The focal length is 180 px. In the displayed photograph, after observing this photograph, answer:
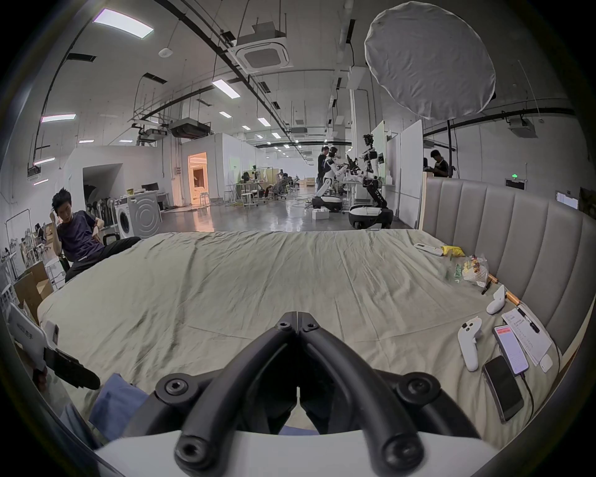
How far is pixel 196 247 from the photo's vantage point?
0.809 metres

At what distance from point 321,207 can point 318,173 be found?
1000mm

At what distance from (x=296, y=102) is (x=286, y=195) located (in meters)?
4.173

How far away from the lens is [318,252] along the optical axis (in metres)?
0.736

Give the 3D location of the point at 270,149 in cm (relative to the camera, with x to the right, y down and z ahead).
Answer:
(-119.0, -378.5, 677.9)

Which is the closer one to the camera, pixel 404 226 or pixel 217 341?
pixel 217 341

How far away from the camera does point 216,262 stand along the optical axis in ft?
2.143

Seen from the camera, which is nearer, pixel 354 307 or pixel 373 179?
pixel 354 307

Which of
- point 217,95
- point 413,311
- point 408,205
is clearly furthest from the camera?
point 217,95

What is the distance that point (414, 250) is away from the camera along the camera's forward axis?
0.692 metres

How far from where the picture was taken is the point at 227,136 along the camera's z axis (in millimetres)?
6223

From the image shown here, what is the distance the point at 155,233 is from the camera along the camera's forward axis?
7.182ft

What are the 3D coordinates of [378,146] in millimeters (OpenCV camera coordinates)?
(1853, -2138, 3468)

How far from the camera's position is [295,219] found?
12.077 feet

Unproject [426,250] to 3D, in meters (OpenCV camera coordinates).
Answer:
(0.584, 0.054, 0.665)

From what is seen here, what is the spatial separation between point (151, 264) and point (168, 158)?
7.548m

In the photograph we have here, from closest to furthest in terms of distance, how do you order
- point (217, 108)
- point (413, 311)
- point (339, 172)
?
point (413, 311) < point (339, 172) < point (217, 108)

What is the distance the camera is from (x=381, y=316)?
0.364 m

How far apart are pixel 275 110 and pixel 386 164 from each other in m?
5.917

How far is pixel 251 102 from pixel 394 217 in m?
6.650

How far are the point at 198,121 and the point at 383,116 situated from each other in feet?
23.451

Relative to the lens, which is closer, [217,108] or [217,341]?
[217,341]

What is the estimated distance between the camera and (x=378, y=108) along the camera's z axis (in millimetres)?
4600
